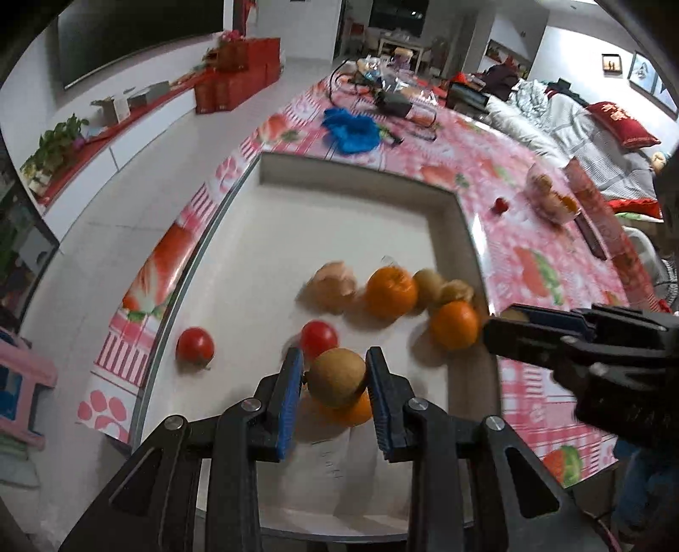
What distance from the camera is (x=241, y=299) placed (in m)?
0.179

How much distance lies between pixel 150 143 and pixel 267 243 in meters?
1.827

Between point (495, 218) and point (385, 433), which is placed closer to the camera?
point (385, 433)

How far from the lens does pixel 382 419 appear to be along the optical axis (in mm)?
75

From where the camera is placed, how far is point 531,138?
1.115 m

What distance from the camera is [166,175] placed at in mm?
1074

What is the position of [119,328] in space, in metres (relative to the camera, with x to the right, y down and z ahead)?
(-0.141, 0.025, 0.129)

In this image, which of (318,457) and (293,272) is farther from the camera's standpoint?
(293,272)

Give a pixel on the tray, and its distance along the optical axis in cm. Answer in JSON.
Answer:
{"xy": [352, 178], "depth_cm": 24.3}

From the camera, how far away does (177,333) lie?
0.454 ft

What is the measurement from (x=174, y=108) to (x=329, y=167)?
190.7 centimetres

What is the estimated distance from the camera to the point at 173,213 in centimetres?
94.9

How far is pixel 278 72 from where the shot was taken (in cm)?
210.0

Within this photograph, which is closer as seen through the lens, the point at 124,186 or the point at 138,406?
the point at 138,406

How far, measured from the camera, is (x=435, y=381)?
0.538ft

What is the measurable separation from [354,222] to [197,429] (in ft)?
0.684

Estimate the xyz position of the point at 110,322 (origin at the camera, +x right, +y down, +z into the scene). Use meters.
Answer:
(-0.144, 0.022, 0.122)

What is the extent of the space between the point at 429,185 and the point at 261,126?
214mm
